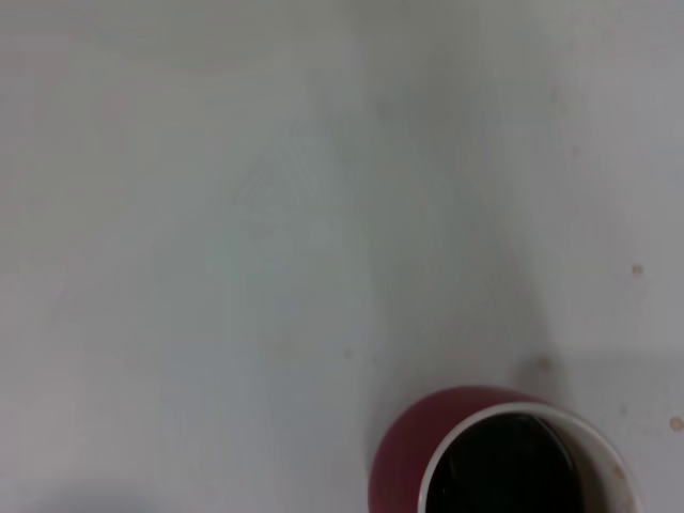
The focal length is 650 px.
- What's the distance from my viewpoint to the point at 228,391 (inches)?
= 11.6
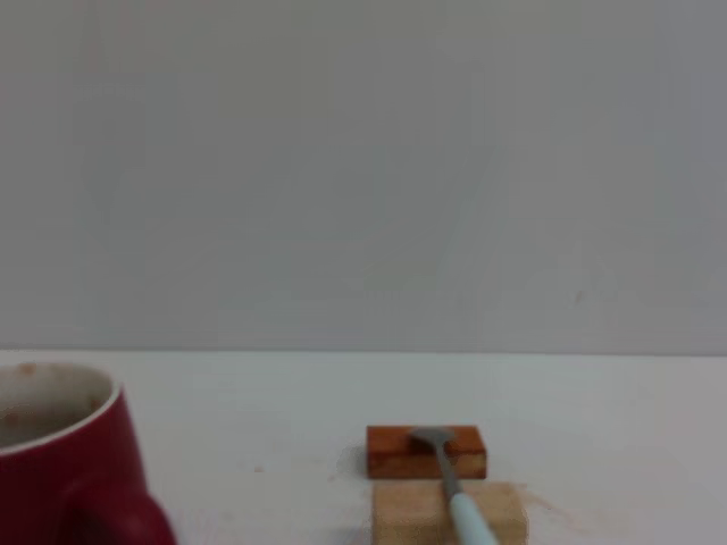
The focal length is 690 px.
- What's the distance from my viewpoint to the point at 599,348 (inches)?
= 20.4
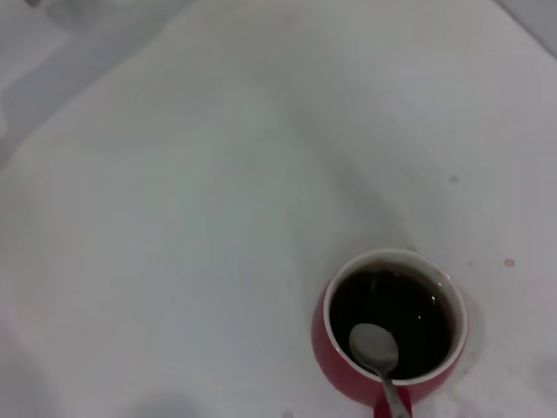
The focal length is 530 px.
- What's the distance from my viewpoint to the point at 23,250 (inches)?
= 16.3
